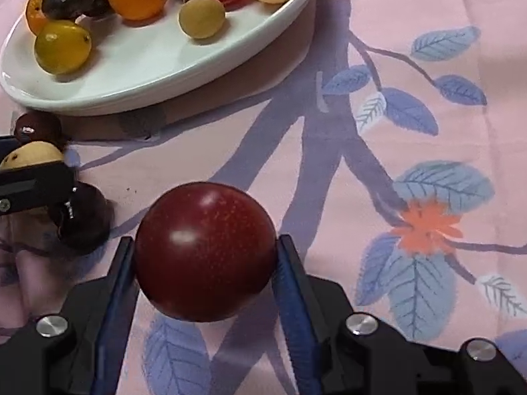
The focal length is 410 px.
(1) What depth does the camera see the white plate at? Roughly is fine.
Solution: ~0.26 meters.
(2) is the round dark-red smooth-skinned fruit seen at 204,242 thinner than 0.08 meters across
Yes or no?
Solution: Yes.
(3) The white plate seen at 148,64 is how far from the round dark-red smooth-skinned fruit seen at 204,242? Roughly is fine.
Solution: ~0.18 meters.
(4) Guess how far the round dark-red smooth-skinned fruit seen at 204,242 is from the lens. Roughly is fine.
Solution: ~0.10 meters.
